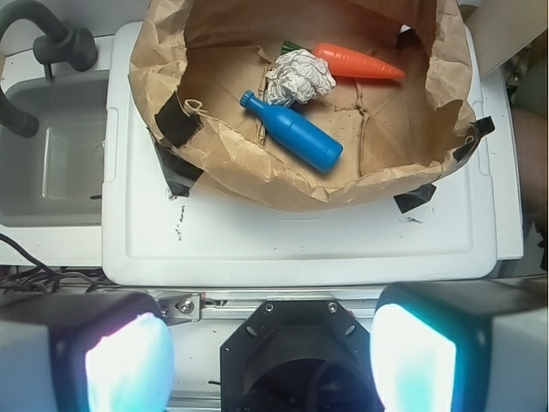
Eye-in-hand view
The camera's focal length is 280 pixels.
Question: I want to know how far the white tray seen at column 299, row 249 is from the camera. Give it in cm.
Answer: 28.6

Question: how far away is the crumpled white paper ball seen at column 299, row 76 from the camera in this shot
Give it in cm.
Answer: 26.0

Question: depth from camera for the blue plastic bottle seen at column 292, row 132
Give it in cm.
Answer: 27.4

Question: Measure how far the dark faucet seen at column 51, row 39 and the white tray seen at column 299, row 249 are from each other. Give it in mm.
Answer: 361

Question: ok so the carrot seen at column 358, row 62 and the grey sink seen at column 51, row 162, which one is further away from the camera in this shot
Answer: grey sink

